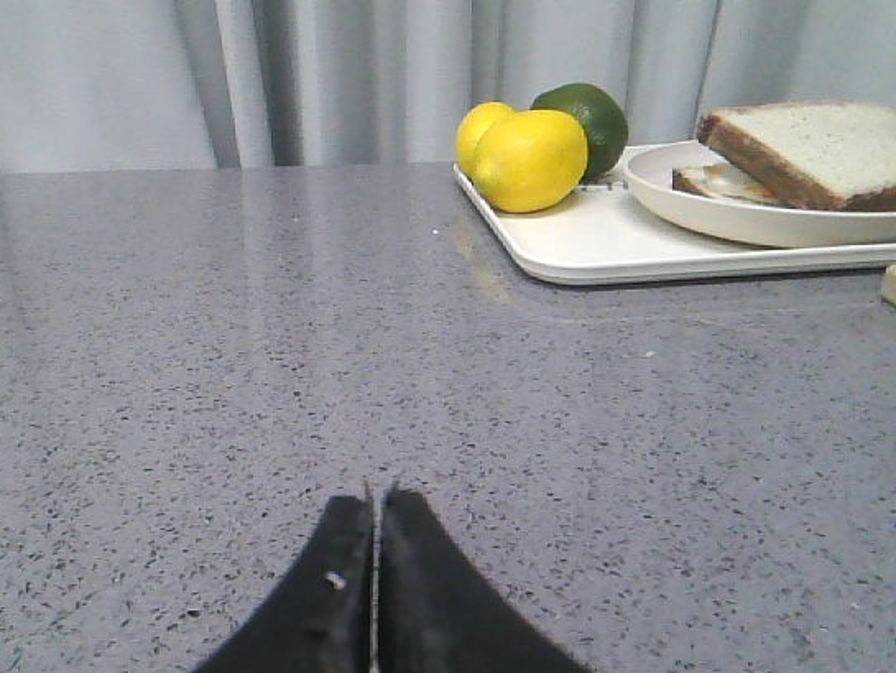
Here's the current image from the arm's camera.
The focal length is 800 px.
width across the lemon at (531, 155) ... 72 mm
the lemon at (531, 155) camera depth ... 495 mm
